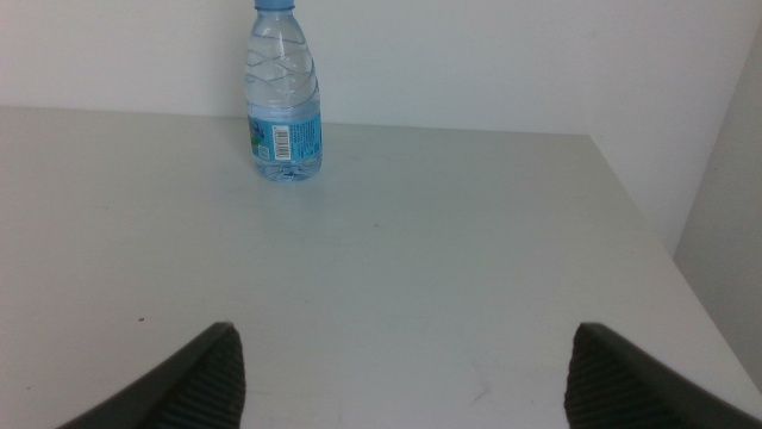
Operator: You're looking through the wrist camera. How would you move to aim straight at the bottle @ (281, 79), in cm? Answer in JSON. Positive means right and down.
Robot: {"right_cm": -9.4, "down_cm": -2.3}
